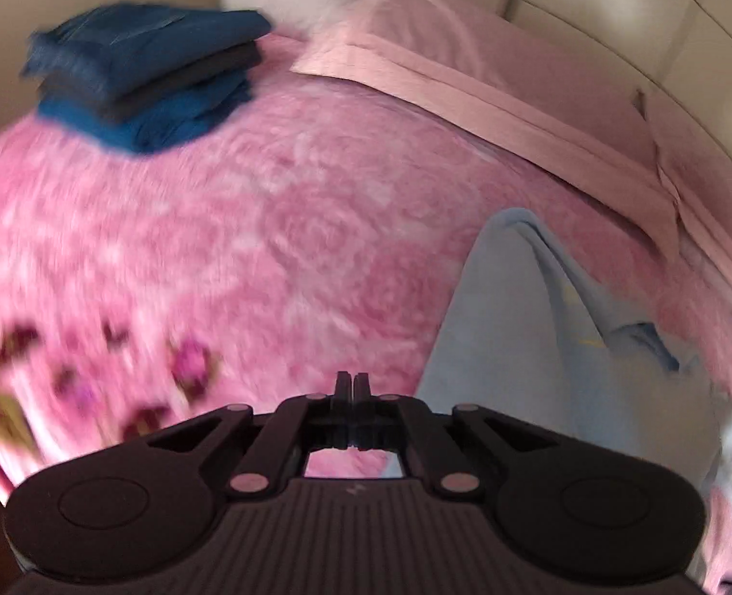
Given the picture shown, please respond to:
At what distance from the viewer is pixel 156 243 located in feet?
0.917

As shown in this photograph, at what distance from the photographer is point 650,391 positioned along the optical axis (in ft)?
1.079

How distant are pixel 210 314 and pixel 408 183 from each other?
280 millimetres

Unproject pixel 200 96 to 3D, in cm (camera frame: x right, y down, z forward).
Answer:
(-18.6, -23.1, 34.0)

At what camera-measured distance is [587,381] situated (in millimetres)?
297

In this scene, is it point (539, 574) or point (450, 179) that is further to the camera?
point (450, 179)

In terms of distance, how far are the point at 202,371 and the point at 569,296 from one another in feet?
1.114

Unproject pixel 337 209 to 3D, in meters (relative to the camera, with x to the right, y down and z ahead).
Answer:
(-0.028, -0.090, 0.366)

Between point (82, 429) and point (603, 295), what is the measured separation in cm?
52.6

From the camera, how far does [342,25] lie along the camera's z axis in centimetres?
44.9

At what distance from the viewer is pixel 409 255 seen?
355 millimetres

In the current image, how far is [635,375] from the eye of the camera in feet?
1.098

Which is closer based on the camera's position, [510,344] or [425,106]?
[510,344]

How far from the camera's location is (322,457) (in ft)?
0.729

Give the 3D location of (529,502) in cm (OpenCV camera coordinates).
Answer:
(2.9, 3.6, 5.2)

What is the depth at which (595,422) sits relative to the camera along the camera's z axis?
27.7 cm

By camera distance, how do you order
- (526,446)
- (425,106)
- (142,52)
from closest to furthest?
(526,446) → (142,52) → (425,106)

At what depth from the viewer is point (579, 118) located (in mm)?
455

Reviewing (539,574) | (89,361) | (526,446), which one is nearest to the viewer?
(539,574)

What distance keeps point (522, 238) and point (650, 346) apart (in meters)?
0.242

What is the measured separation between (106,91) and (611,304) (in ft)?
1.923

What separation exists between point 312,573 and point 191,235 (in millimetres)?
309

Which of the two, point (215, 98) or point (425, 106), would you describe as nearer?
point (215, 98)
